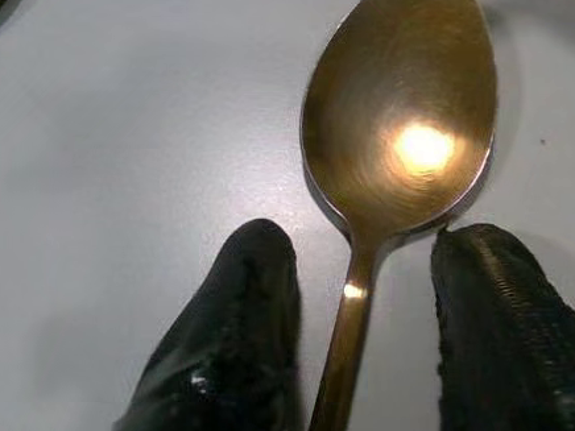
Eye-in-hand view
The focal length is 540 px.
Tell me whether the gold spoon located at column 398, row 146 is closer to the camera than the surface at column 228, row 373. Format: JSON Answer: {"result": false}
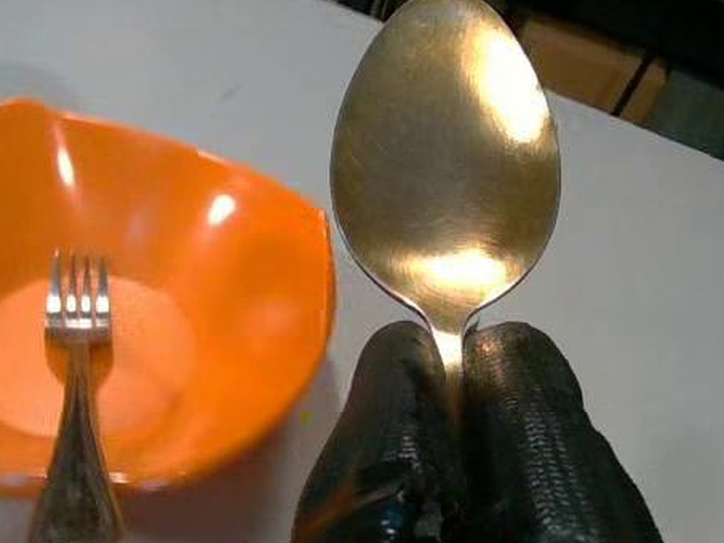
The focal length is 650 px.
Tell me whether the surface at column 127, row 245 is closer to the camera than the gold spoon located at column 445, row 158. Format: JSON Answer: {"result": false}
